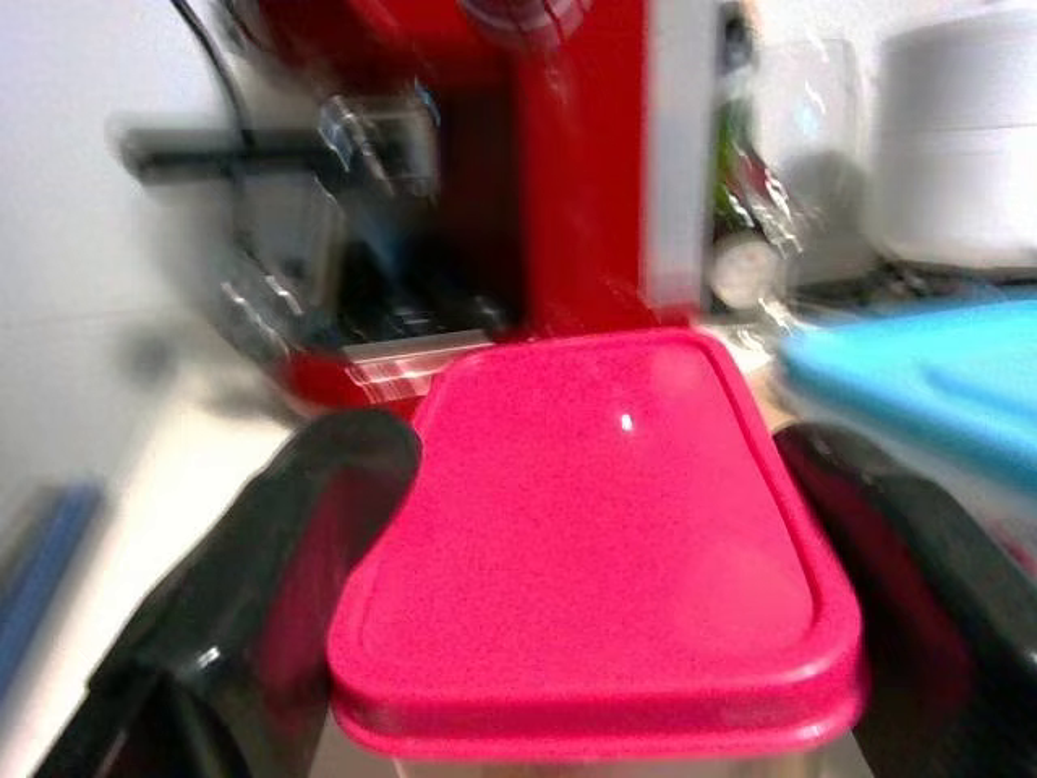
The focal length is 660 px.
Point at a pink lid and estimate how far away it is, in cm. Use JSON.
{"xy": [601, 517], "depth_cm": 9.1}
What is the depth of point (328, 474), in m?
0.081
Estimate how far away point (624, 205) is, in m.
0.342
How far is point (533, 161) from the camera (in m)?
0.323
